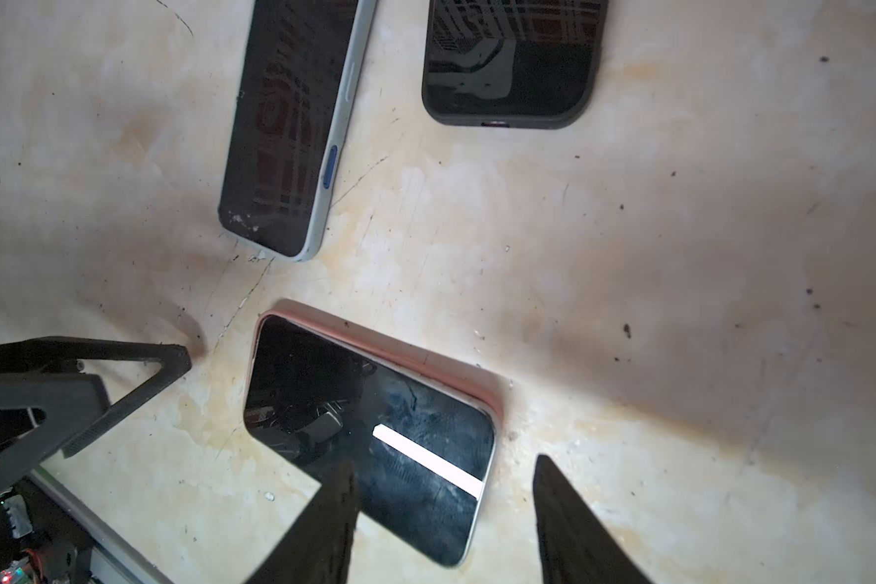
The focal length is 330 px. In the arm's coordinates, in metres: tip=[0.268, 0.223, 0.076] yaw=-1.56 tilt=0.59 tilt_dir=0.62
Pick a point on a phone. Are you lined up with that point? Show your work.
Phone: pixel (306, 44)
Spot straight below the gripper: (483, 410)
Gap right in the image ≈ -0.090 m
Gap up in the image ≈ 0.171 m
Image right, in the arm's axes = (cos(yaw), sin(yaw)) = (cos(-1.56), sin(-1.56)) = (0.011, -1.000)
Image up, in the arm's axes = (-sin(yaw), cos(yaw)) = (1.000, 0.011)
Move = gap right · image right + gap up · image up = -0.090 · (0.011, -1.000) + 0.171 · (1.000, 0.011) = (0.170, 0.092) m
Target = tip + move = (0.268, 0.223) + (0.170, 0.092) = (0.438, 0.315) m
Distance to move = √(0.170² + 0.092²) = 0.193 m
Lined up (within 0.02 m)? 0.193 ≥ 0.02, so no
